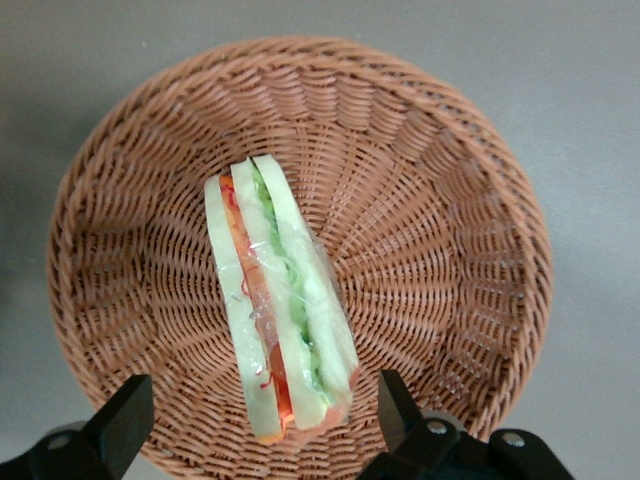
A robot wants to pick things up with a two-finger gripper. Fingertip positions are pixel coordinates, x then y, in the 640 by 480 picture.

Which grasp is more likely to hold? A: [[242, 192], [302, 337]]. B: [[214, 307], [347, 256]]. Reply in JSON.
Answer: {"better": "B", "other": "finger_hits_object"}

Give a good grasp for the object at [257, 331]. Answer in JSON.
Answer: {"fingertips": [[208, 306], [368, 327]]}

